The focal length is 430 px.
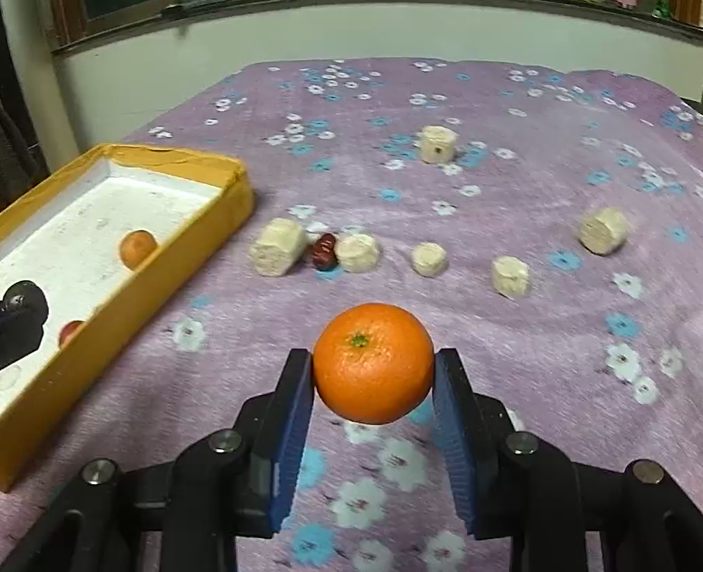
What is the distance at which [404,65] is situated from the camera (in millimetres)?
646

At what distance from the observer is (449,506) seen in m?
0.166

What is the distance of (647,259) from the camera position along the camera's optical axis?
0.831 feet

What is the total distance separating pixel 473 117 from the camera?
0.470 meters

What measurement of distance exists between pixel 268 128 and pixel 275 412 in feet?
1.521

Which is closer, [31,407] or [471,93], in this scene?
[31,407]

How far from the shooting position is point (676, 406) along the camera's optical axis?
0.575 ft

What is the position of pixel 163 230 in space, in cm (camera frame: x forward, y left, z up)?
(33.7, 16.0, 4.5)

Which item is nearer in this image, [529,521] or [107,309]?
[529,521]

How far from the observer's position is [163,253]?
0.843 feet

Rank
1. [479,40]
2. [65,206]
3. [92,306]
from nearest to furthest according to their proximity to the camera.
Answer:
1. [92,306]
2. [65,206]
3. [479,40]

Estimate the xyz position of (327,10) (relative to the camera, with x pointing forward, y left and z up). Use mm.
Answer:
(1173, 87, 880)

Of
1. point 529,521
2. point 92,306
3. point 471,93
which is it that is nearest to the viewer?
point 529,521

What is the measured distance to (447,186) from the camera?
35.5 cm

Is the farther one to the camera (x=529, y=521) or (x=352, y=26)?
(x=352, y=26)

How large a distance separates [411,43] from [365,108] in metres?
0.868

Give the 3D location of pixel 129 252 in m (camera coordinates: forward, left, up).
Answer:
(0.285, 0.164, 0.022)

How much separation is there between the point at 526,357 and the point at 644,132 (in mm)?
399

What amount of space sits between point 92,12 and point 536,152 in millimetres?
2106

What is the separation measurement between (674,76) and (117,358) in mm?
1549

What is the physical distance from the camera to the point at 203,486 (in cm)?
6.5

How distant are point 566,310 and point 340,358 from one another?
191 millimetres

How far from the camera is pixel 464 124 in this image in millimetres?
458
